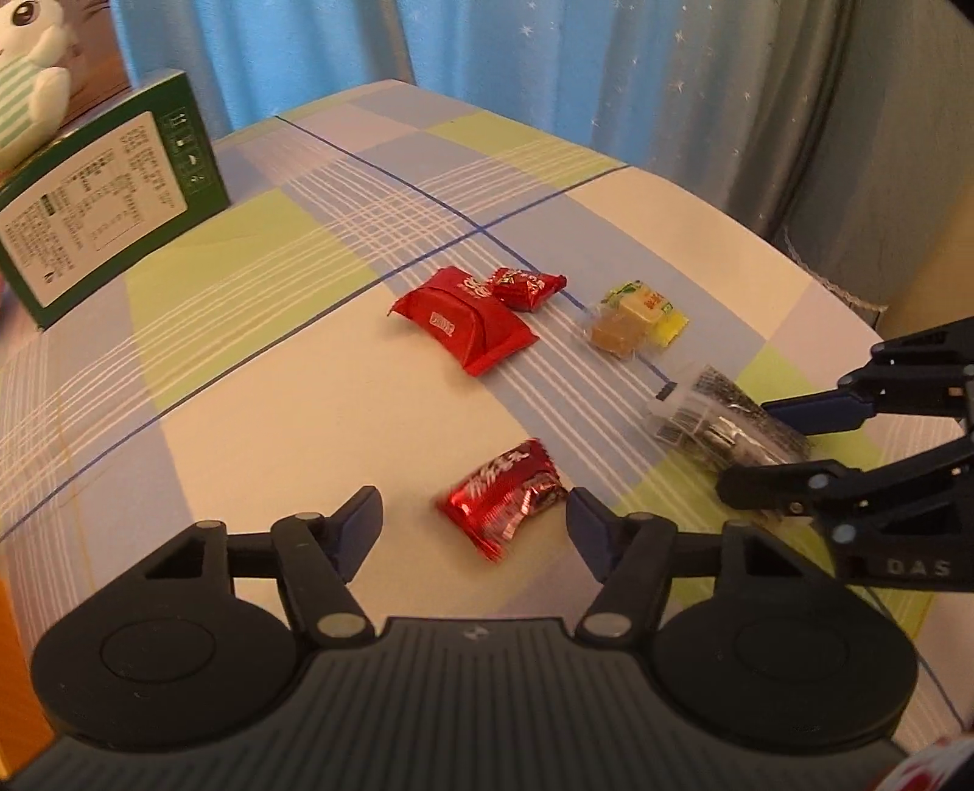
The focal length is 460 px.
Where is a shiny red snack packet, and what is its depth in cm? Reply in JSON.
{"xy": [451, 306], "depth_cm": 20.7}
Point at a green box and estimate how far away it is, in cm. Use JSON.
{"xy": [129, 177], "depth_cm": 23.7}
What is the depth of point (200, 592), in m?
0.060
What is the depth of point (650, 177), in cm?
32.3
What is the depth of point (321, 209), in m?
0.299
